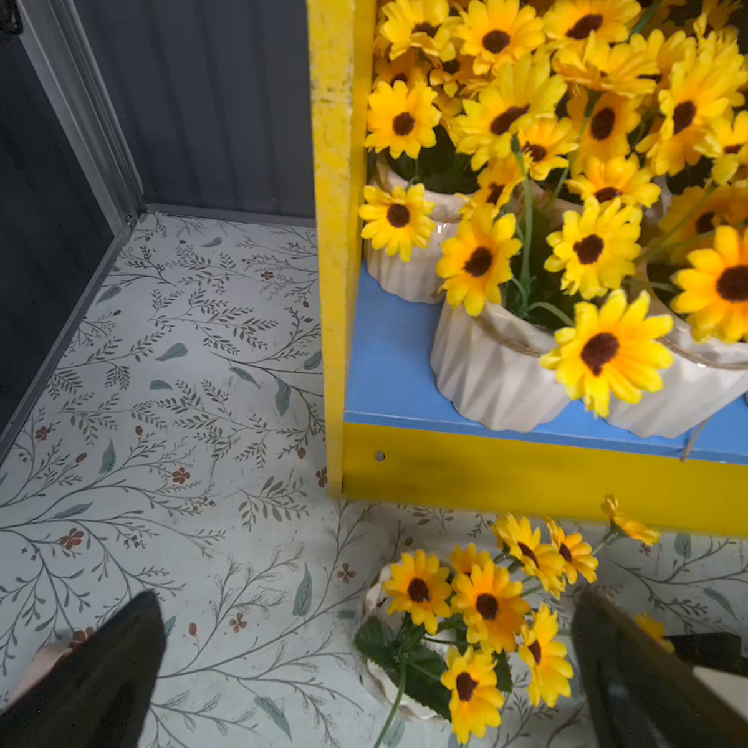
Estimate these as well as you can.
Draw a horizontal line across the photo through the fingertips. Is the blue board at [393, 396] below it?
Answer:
no
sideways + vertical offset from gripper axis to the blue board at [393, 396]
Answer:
right by 0.02 metres; down by 0.04 metres
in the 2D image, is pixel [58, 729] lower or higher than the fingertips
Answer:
lower
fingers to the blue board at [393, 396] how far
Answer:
~0.17 metres
